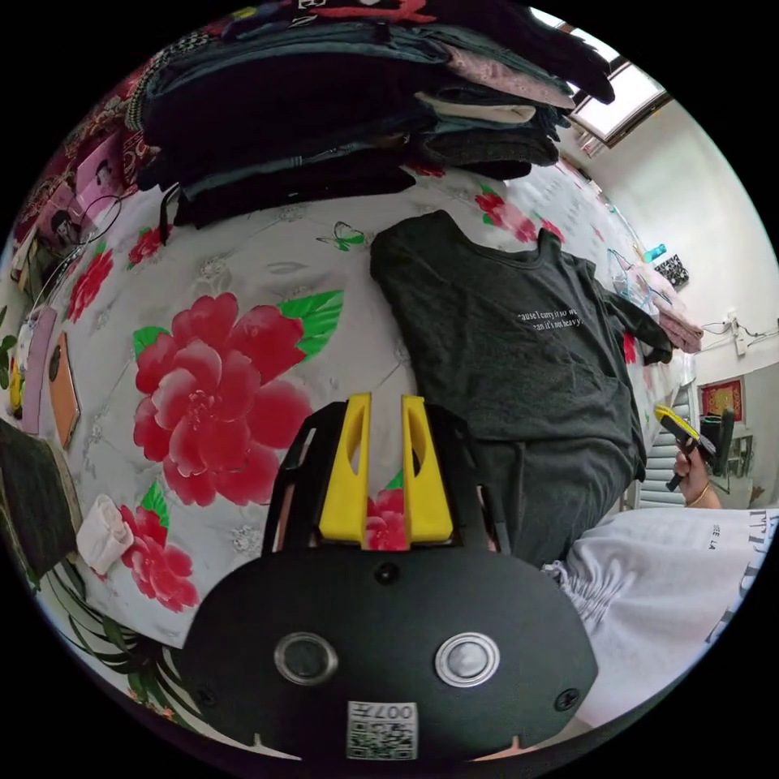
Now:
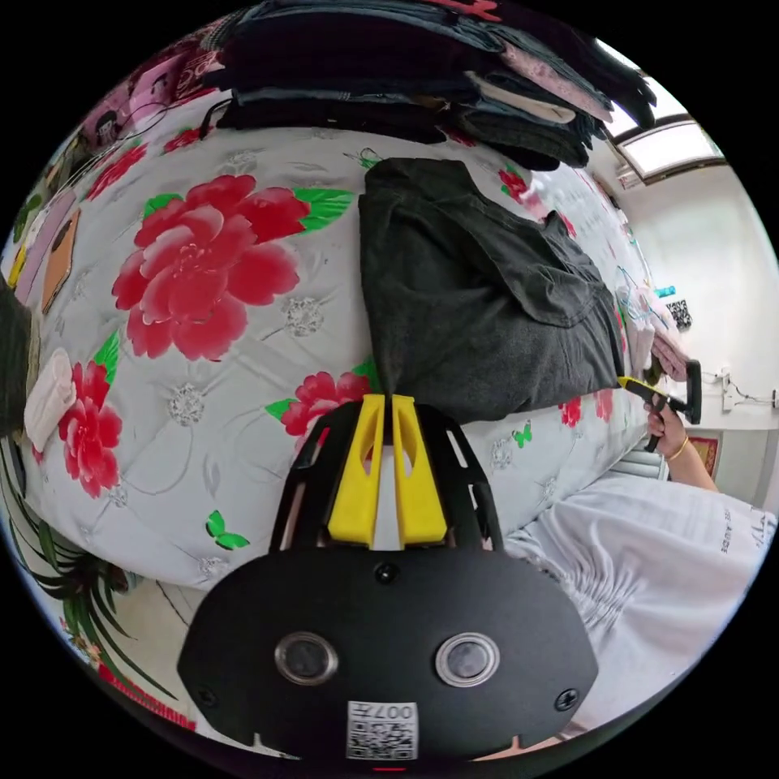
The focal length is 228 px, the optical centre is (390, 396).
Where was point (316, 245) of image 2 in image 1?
[322, 371]
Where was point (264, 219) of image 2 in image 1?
[261, 350]
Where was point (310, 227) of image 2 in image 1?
[310, 351]
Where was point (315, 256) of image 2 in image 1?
[324, 385]
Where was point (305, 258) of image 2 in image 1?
[316, 389]
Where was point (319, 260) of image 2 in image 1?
[329, 387]
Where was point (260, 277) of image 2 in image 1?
[280, 419]
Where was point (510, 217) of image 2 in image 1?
[500, 256]
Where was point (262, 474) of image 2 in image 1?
hidden
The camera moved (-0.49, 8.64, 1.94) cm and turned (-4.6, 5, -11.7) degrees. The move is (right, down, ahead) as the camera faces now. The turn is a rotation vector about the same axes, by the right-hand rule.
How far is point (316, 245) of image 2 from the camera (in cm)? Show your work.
Same point in image 1: (322, 371)
Lens distortion: too large to triangulate
Estimated depth ≈ 17.8 cm
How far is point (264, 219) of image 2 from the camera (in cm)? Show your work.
Same point in image 1: (261, 350)
Lens distortion: too large to triangulate
Estimated depth ≈ 15.9 cm
